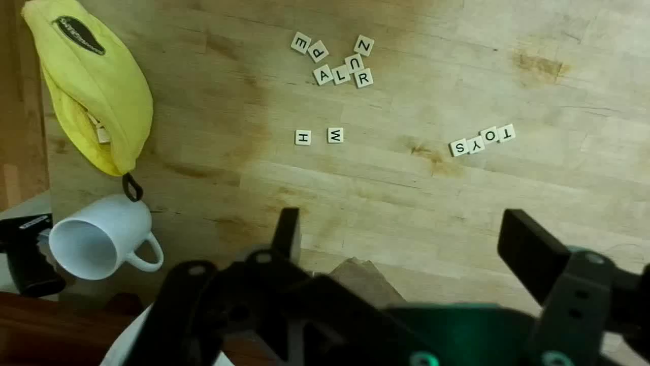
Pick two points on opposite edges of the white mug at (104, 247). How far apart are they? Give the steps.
Real size ~ 9.1 cm
Opposite edges: (91, 203), (113, 273)
Size in the image = sqrt((113 - 91)**2 + (273 - 203)**2) = 73 px
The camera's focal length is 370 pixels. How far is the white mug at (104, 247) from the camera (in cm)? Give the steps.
Distance from the camera = focal length * real size / size in the image = 370 * 9.1 / 73 = 46.1 cm
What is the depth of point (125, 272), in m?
0.569
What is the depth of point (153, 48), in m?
0.445
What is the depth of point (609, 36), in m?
0.410
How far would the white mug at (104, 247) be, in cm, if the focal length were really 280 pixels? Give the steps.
Distance from the camera = focal length * real size / size in the image = 280 * 9.1 / 73 = 34.9 cm
